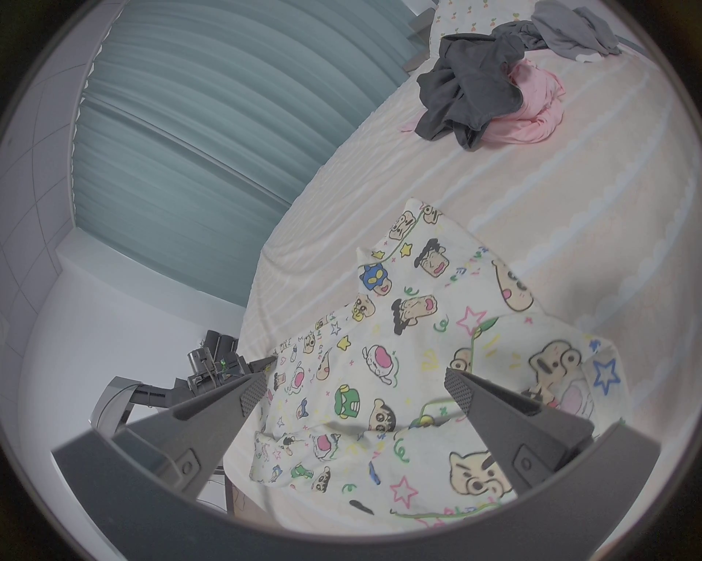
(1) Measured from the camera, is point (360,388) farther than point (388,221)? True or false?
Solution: false
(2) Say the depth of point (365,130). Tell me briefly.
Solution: About 70.1 cm from the camera.
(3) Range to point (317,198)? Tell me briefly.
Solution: Approximately 76.4 cm.
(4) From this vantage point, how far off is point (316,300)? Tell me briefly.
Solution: The depth is 41.3 cm.
